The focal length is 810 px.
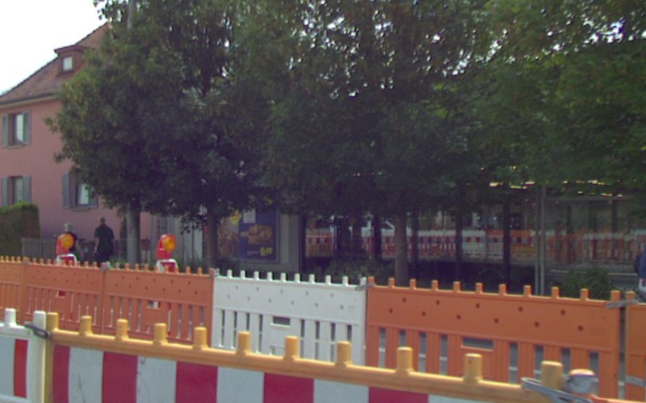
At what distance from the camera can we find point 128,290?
9.66m

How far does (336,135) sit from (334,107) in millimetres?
902

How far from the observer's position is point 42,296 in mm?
11065

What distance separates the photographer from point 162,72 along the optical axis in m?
19.2

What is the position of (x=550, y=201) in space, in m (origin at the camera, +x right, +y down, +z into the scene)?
(5.72, -0.01, 21.76)

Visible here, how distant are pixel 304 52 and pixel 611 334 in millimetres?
10632

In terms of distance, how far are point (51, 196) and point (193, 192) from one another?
16.7 meters

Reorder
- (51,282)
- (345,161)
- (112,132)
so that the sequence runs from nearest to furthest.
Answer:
(51,282)
(345,161)
(112,132)

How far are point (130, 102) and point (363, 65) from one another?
19.7 feet

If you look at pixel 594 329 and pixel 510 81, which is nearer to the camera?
pixel 594 329

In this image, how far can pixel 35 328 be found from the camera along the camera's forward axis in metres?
11.3

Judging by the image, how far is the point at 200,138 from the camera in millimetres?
19371

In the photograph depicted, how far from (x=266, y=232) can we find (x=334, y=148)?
973 cm

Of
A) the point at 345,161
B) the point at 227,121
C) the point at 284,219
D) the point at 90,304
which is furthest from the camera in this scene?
the point at 284,219

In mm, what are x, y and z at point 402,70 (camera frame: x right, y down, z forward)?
(1538, -2559, 16792)

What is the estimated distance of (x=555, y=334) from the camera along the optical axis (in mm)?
5992

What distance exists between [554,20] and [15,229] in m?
22.9

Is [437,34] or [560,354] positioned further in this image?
[437,34]

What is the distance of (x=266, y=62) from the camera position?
16539 millimetres

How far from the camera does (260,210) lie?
23.9 metres

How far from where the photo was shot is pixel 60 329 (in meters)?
11.0

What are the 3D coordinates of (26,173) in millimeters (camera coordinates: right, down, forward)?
(-13393, -1259, 35477)

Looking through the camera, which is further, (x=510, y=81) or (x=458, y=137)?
(x=510, y=81)
